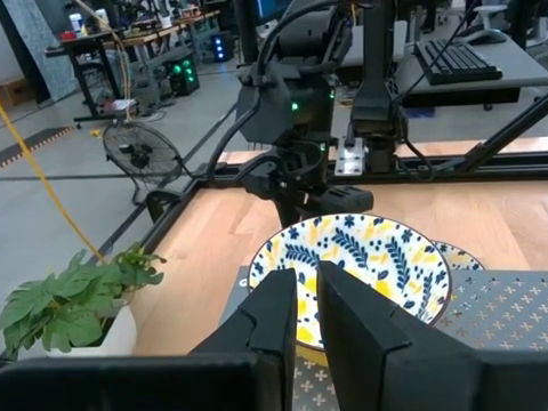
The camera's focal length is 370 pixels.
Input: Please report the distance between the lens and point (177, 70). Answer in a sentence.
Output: Along the camera's viewing axis, point (177, 70) is 4.689 metres out.
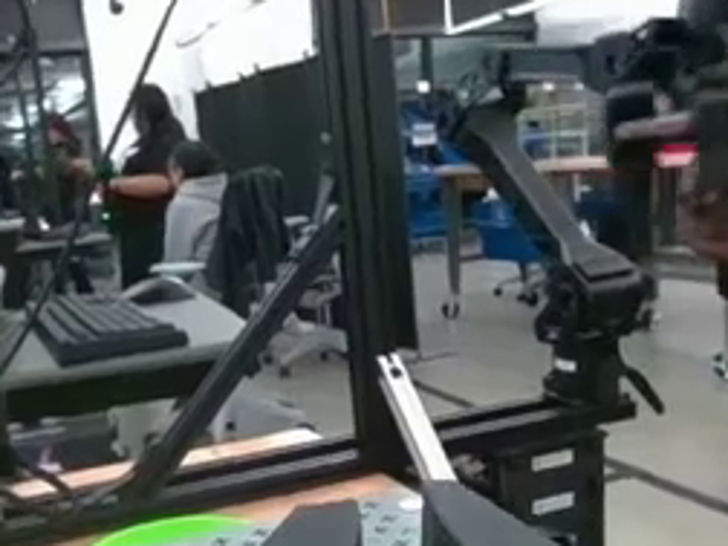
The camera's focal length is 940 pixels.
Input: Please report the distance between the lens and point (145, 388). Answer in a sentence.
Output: Along the camera's viewing axis, point (145, 388) is 1.097 metres out.
